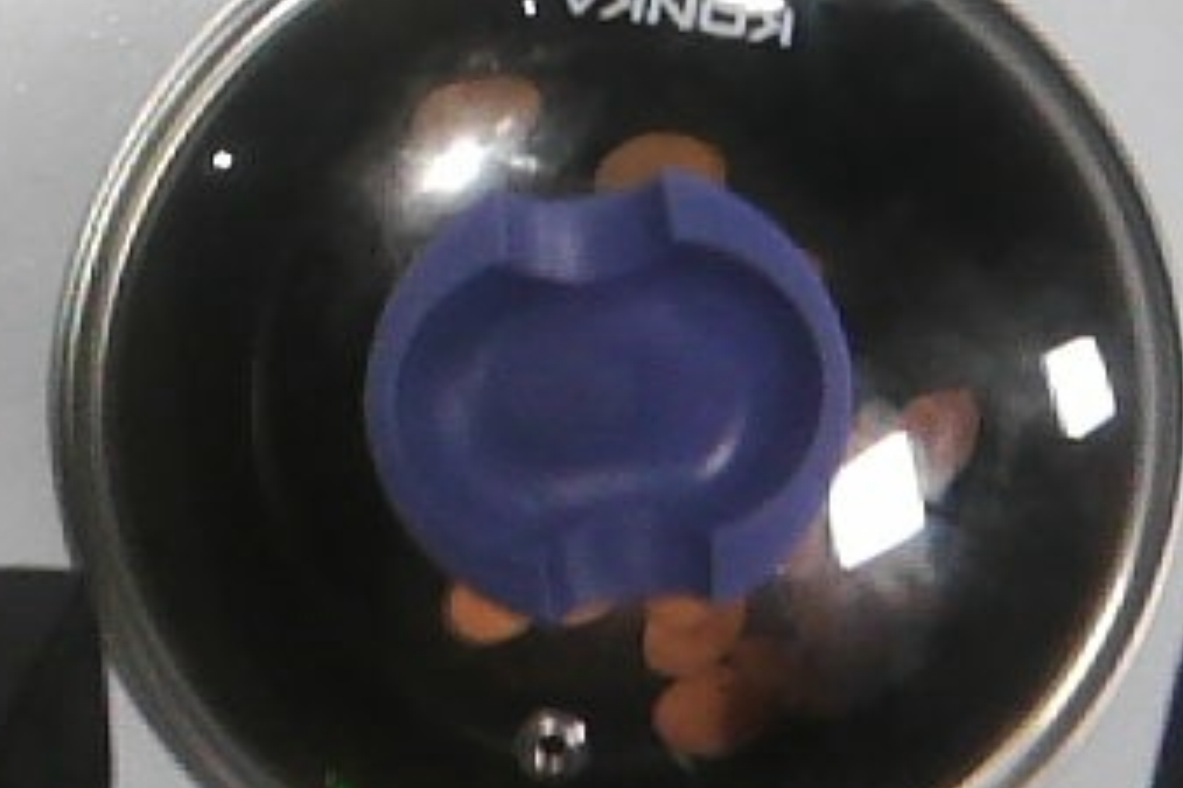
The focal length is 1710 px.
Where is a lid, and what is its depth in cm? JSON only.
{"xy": [617, 355], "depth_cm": 22.0}
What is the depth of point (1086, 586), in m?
0.262
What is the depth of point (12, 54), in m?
0.358
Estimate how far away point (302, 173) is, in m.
0.269
